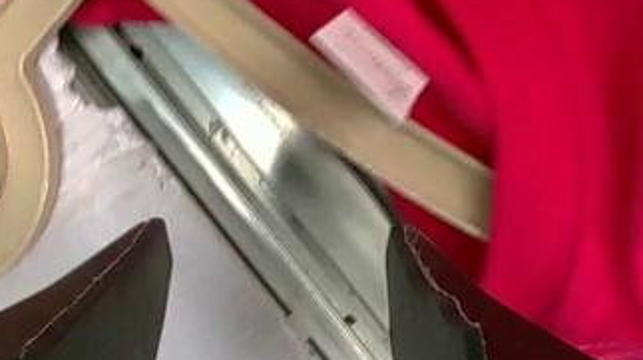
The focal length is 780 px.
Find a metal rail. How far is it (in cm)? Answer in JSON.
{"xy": [269, 207], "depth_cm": 21.2}
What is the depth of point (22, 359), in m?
0.08
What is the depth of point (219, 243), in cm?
21.1
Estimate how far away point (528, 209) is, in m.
0.18
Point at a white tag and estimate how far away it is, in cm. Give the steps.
Location: (369, 60)
Edge pixels: (329, 21), (415, 103)
Size in pixels = sqrt((415 - 329)^2 + (103 - 21)^2) = 119 px
Actual size ≈ 2.8 cm
Depth = focal length * actual size / size in pixels = 780 * 2.8 / 119 = 18.4 cm
